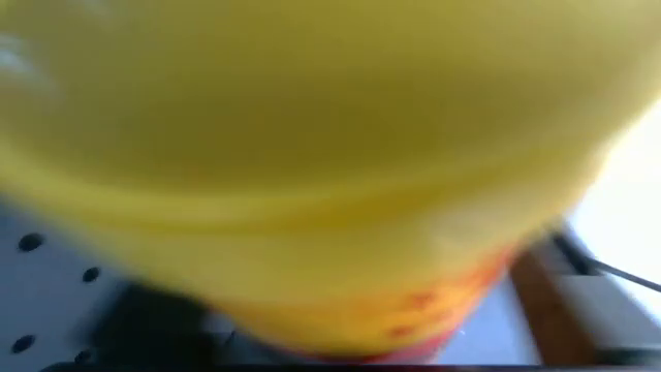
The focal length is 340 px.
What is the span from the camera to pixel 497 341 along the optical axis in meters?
0.186

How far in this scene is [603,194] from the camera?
23.2cm
